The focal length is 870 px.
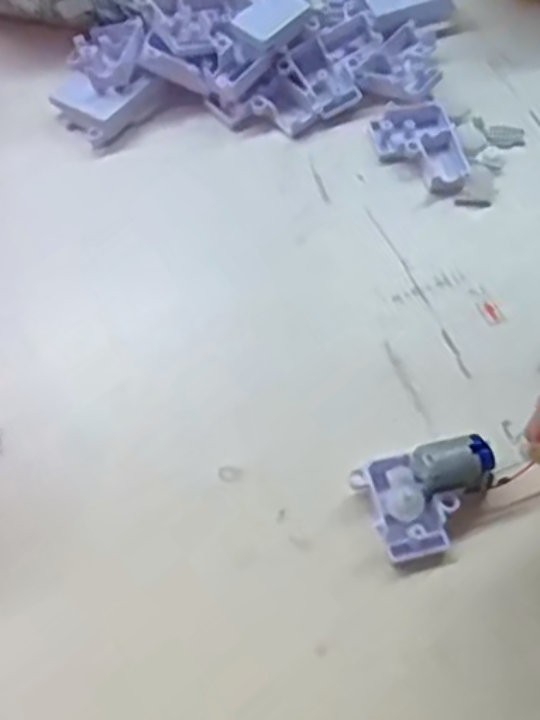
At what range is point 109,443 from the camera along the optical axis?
1.079ft

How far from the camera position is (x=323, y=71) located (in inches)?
16.22

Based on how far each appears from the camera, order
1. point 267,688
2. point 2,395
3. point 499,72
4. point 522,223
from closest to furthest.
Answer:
point 267,688, point 2,395, point 522,223, point 499,72

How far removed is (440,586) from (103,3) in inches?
12.23

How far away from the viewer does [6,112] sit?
415 mm

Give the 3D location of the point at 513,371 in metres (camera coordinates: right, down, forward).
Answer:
(0.099, 0.005, 0.348)

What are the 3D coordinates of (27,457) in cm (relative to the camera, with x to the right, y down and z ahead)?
(-8.9, 3.6, 32.6)

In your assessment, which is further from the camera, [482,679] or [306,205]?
[306,205]

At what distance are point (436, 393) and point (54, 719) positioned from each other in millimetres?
177

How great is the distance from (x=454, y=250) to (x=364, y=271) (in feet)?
0.139

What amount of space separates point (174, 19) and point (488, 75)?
0.161 m

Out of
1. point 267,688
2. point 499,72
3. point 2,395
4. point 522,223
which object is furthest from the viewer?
point 499,72

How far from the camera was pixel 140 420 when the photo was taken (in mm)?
333

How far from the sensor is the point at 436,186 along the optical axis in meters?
0.389

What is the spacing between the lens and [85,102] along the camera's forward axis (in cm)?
39.8

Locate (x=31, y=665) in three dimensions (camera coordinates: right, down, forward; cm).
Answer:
(-7.7, 9.9, 28.9)

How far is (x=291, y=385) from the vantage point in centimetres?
34.1

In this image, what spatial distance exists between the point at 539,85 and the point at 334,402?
0.684 feet

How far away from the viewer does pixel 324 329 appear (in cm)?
35.3

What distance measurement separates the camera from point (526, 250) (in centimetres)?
37.6

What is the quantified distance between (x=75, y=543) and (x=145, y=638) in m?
0.042

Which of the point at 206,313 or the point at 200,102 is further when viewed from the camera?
the point at 200,102

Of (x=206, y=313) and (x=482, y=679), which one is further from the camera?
(x=206, y=313)
